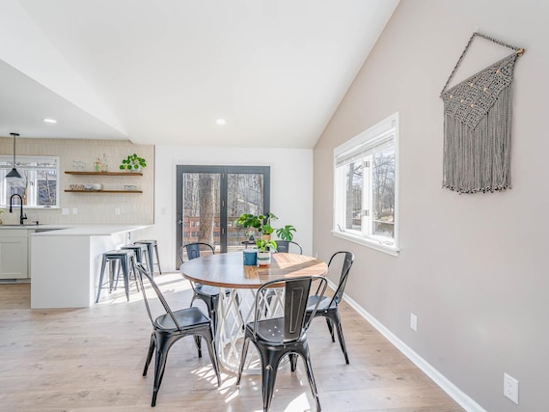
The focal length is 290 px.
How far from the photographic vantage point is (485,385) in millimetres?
1665

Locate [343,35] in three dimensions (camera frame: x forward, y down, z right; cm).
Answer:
(291, -171, 68)

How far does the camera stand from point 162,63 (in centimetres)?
320

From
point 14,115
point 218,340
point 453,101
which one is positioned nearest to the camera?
point 453,101

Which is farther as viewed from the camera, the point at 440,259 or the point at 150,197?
the point at 150,197

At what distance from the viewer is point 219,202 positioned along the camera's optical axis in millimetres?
5101

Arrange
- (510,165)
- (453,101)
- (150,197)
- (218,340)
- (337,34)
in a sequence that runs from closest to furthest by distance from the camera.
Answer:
(510,165), (453,101), (218,340), (337,34), (150,197)

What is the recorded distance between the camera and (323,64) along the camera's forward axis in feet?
10.8

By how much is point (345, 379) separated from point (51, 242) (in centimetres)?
339

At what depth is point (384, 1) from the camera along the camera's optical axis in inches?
103

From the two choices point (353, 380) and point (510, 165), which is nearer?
point (510, 165)

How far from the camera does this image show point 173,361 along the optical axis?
2.24m

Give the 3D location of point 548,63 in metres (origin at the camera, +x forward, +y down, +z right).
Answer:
(1.34, -0.65, 1.24)

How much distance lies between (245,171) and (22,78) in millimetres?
3206

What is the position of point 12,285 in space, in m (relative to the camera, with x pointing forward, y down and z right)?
(4.15, 1.17, -3.87)

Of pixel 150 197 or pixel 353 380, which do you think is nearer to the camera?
pixel 353 380

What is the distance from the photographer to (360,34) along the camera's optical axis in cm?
290

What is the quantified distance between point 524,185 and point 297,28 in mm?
2369

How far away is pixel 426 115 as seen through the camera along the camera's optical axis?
2199 millimetres

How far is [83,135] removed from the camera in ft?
15.1

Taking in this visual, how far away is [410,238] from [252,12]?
2477 mm

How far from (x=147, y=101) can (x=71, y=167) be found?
213 centimetres

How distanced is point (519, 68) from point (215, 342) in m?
2.50
